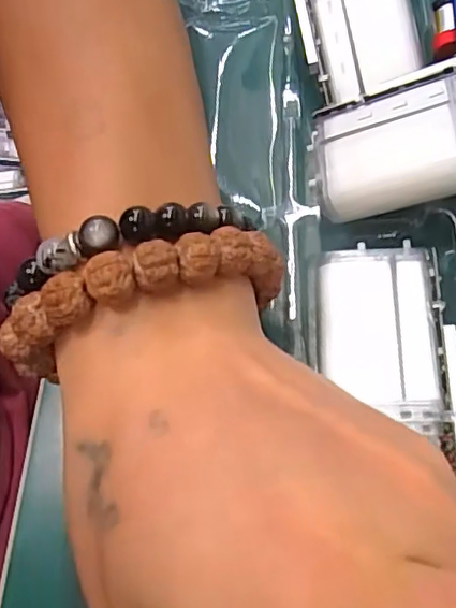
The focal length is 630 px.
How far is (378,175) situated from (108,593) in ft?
0.448

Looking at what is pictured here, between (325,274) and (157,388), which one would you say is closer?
(157,388)

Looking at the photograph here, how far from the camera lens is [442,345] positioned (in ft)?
0.640

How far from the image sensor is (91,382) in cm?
15.3

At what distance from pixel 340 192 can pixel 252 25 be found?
11.3 cm

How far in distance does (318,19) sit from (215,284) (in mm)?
120

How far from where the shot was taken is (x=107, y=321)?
156mm

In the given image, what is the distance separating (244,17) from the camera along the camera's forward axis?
0.268 metres

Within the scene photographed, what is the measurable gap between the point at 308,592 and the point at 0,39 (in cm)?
17.9

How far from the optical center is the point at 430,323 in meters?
0.196

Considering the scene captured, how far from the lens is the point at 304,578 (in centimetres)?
10.9

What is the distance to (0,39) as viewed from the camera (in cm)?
19.5

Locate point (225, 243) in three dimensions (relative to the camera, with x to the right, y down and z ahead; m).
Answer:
(0.000, -0.017, 0.162)

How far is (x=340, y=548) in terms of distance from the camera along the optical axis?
11.0 centimetres

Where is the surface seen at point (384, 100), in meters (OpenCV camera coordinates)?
(0.053, -0.069, 0.201)

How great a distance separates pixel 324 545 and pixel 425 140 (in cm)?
12.9

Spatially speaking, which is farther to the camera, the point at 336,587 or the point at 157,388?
the point at 157,388

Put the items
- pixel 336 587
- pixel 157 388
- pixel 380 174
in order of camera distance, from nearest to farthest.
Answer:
pixel 336 587
pixel 157 388
pixel 380 174

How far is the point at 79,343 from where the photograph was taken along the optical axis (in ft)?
0.521

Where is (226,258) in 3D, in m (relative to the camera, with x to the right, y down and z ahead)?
(0.000, -0.013, 0.162)

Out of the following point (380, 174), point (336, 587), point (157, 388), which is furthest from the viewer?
point (380, 174)
